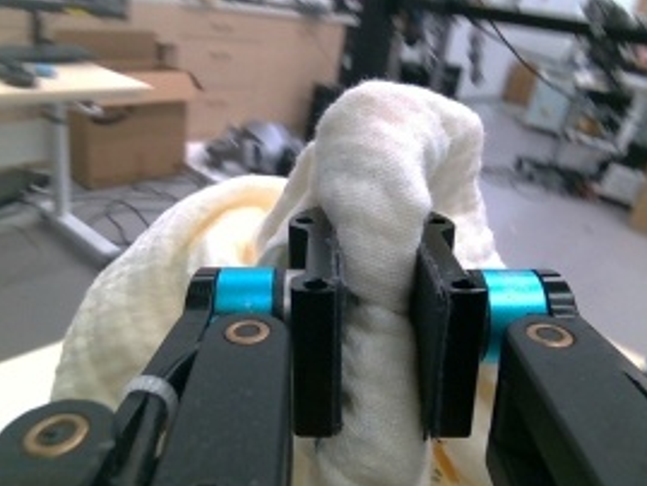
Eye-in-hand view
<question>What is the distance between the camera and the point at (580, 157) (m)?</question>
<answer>3.86 m</answer>
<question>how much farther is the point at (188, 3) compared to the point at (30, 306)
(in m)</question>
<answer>1.13 m</answer>
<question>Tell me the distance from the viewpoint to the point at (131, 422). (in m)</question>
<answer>0.06 m</answer>
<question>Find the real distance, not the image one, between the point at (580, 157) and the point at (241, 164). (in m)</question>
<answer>2.60 m</answer>
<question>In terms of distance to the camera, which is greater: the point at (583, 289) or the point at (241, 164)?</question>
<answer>the point at (241, 164)</answer>
